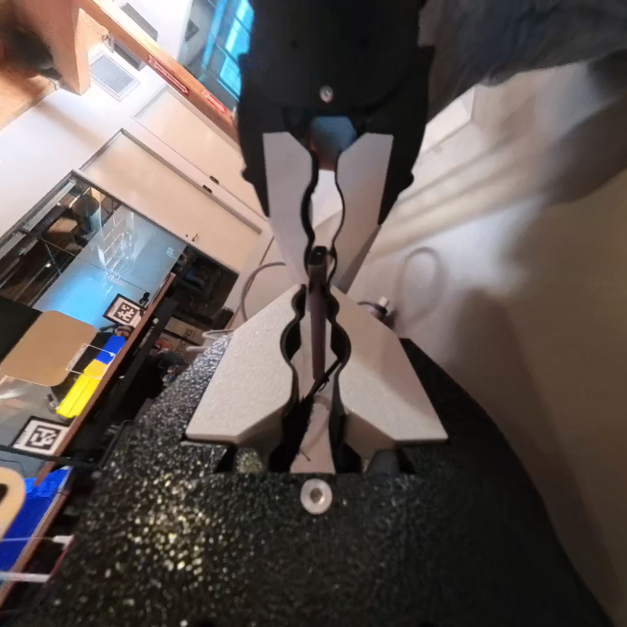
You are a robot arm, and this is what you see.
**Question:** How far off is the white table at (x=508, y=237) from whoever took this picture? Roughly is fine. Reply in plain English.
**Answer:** From where the picture was taken, the white table at (x=508, y=237) is about 0.17 m away.

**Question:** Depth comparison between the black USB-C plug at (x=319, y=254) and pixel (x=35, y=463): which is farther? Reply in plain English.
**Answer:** Between the black USB-C plug at (x=319, y=254) and pixel (x=35, y=463), the object deeper in the scene is pixel (x=35, y=463).

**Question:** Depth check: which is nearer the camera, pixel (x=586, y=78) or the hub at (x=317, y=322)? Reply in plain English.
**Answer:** Looking at pixel (x=586, y=78) and the hub at (x=317, y=322), what sits nearer the lens is the hub at (x=317, y=322).

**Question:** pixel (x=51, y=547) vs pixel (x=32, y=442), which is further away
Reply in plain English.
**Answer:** Looking at pixel (x=51, y=547) and pixel (x=32, y=442), the one further back is pixel (x=32, y=442).

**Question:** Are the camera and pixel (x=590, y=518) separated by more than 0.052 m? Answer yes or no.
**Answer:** Yes

